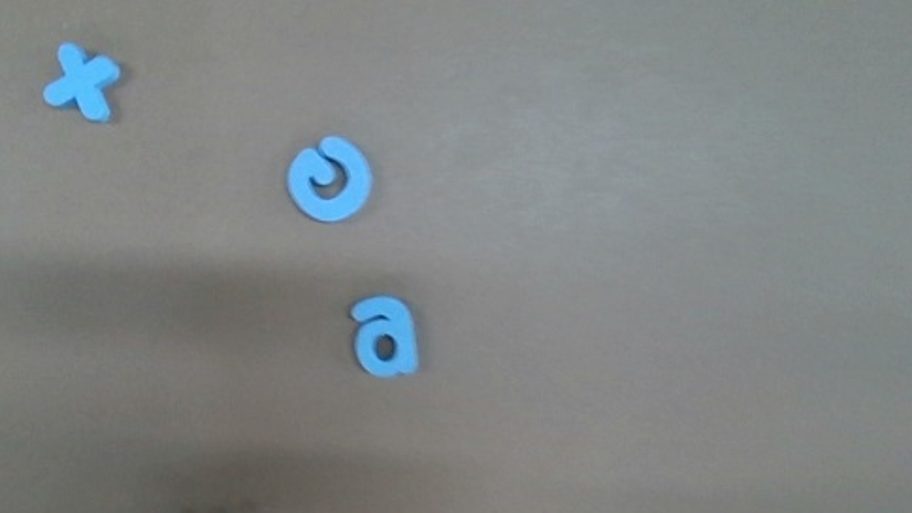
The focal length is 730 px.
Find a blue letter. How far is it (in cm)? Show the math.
Pixel: (385, 317)
Edge pixels: (380, 296), (389, 377)
Size in the image = sqrt((389 - 380)**2 + (377 - 296)**2) = 81 px
Physical size ~ 3.3 cm
Distance = focal length * physical size / size in the image = 730 * 3.3 / 81 = 29.7 cm
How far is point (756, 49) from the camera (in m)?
0.28
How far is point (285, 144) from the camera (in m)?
0.29
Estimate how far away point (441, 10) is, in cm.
27.9
